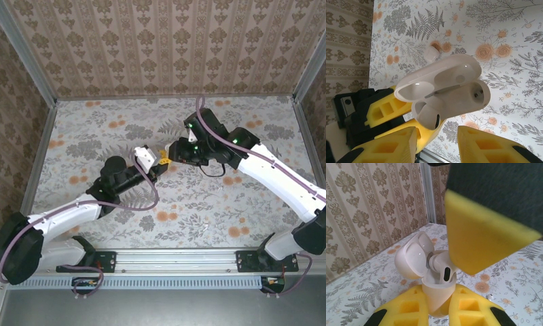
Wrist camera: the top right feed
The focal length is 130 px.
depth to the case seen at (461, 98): 4 inches
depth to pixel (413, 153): 3 inches
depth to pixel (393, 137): 3 inches
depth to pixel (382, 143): 3 inches
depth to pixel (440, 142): 15 inches
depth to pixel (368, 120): 5 inches
